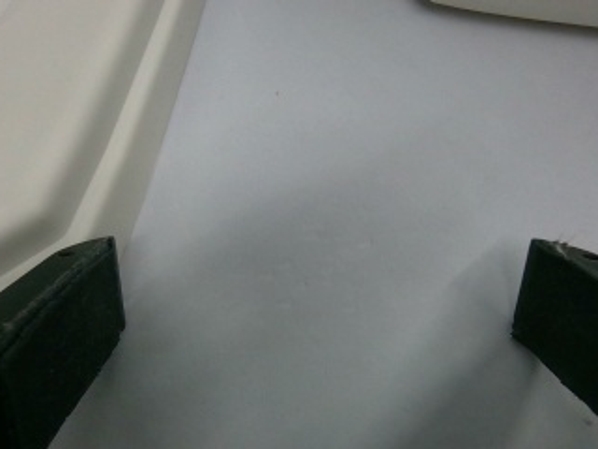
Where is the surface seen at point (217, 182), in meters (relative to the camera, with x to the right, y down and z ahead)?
(-0.023, -0.012, 0.114)

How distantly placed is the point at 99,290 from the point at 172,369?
3.1 centimetres

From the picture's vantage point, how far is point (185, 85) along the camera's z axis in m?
0.129

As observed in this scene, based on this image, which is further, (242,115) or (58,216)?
(242,115)

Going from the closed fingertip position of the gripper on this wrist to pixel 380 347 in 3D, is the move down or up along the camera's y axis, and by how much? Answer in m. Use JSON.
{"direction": "down", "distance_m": 0.022}

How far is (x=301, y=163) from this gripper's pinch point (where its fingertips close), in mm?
26

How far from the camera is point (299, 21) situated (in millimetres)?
143

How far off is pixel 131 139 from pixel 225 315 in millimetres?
49

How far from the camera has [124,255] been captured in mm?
104

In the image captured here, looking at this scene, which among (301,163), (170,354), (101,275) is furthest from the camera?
(301,163)

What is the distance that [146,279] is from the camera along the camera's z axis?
10.2 cm

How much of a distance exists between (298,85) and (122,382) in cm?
9.9

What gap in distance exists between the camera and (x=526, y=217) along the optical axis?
11.3 centimetres

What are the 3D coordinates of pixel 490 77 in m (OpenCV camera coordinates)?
(0.062, -0.048, 0.134)

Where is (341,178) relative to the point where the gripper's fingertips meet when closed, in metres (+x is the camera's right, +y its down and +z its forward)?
(0.007, -0.021, 0.002)

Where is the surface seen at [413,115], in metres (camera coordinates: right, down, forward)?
(0.035, -0.034, 0.127)

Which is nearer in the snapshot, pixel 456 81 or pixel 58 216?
pixel 58 216

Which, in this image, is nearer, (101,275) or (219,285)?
(101,275)

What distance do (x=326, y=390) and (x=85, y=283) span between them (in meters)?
0.057

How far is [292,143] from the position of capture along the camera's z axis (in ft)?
0.397

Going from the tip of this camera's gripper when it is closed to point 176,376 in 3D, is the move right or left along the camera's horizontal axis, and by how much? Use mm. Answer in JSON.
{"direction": "left", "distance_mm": 33}

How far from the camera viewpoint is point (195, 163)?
117 mm

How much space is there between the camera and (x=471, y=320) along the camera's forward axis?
3.96 inches

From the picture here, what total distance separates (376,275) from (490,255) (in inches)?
1.22

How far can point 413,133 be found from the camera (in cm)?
12.4

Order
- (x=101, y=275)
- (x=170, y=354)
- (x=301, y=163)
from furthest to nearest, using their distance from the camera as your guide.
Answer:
(x=301, y=163), (x=170, y=354), (x=101, y=275)

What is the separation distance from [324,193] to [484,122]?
5.6cm
